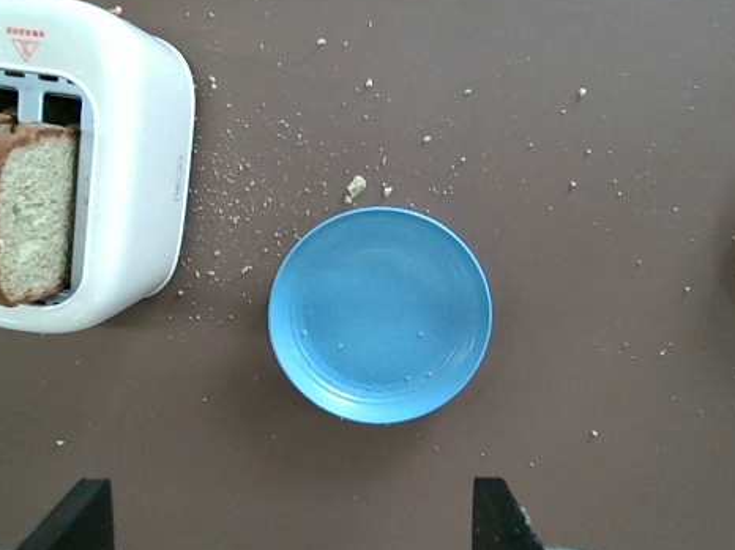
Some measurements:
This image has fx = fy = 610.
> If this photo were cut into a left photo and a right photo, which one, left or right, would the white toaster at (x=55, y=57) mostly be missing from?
Right.
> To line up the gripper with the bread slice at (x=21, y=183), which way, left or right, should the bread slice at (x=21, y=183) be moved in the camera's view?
Right.
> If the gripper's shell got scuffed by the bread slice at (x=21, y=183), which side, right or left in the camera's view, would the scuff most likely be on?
Left.
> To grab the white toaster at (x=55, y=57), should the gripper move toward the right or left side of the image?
Left.
